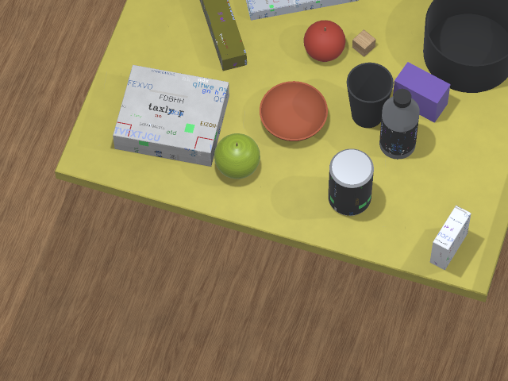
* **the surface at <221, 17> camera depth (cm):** 375
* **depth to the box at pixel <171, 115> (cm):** 364
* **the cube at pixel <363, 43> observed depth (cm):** 373
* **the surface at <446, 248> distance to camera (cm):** 349
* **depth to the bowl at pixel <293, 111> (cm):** 370
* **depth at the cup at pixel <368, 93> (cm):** 369
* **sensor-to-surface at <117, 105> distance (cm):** 371
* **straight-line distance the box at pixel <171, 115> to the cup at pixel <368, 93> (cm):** 35
